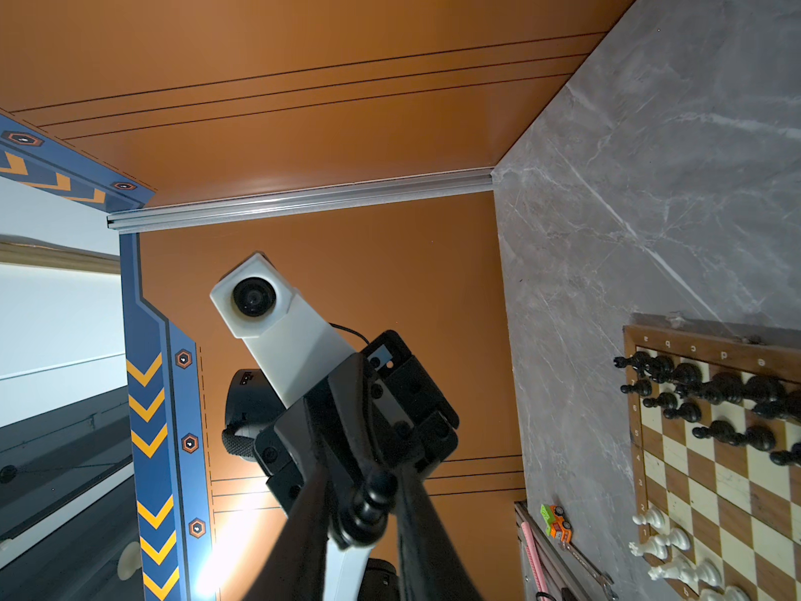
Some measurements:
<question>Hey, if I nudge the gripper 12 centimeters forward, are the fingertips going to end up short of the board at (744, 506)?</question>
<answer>nope</answer>
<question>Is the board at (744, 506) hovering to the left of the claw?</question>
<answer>nope</answer>
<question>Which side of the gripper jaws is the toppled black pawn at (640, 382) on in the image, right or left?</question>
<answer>right</answer>
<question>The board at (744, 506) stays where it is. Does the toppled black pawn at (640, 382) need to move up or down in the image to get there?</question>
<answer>down</answer>
